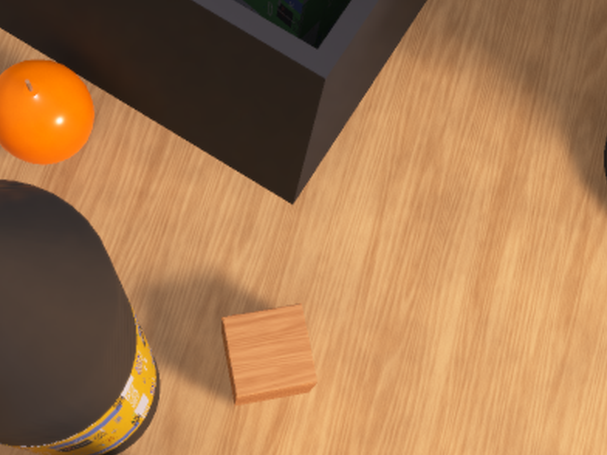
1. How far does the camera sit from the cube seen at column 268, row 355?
The camera is 468 millimetres from the cube seen at column 268, row 355.
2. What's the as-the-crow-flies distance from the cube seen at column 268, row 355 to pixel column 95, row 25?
~211 millimetres
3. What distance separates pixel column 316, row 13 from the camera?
523 millimetres from the camera.
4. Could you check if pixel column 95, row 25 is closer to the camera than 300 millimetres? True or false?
false
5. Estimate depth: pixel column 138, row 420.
The camera is 439 millimetres from pixel column 138, row 420.
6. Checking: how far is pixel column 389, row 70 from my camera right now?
Its depth is about 585 millimetres.
